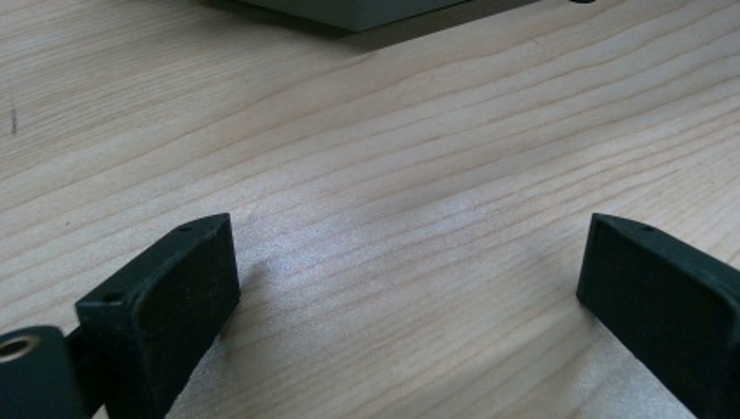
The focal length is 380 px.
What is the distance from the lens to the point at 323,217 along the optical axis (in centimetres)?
13.9

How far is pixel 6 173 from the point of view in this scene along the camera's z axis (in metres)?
0.146

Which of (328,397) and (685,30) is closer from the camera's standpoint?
(328,397)

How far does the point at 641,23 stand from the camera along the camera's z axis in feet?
0.646

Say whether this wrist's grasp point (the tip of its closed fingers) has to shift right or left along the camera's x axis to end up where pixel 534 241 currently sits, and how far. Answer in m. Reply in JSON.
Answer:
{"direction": "right", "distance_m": 0.050}

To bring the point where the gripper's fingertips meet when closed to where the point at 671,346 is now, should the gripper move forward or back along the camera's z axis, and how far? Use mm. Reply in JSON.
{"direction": "back", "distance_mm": 41}

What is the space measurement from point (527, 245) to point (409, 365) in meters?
0.060

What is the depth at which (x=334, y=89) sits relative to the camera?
170 mm

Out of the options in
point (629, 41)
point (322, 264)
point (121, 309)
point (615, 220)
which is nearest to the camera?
point (121, 309)

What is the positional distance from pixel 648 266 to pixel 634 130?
0.113 m

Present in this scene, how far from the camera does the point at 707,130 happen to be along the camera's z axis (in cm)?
16.3

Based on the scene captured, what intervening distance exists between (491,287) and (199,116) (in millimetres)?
136

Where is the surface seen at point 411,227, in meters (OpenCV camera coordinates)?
(0.015, 0.007, 0.138)

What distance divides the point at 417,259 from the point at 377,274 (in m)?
0.015

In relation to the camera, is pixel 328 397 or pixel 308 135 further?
pixel 308 135

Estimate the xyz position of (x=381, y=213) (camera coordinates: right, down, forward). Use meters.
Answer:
(0.004, 0.001, 0.140)

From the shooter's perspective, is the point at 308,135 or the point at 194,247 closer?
the point at 194,247

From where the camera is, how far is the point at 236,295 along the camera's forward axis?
0.379 ft

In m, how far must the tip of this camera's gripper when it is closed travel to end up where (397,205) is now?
0.030

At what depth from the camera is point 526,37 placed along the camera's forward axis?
19.0 cm

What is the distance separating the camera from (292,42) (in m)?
0.186

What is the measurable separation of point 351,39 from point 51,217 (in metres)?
0.147

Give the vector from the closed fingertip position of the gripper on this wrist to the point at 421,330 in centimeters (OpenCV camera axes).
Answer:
(0.7, 3.1, 0.7)

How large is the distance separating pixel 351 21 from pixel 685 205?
6.25 inches

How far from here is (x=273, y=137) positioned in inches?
6.16

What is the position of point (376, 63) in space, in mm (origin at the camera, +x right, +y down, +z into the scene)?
(3, -69, 179)

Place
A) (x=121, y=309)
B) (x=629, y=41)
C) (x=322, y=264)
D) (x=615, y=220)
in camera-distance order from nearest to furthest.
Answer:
(x=121, y=309) → (x=615, y=220) → (x=322, y=264) → (x=629, y=41)
